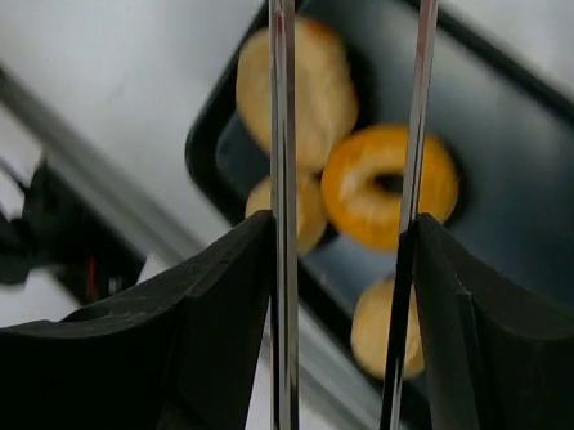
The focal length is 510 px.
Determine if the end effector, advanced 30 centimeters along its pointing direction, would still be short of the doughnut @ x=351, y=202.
No.
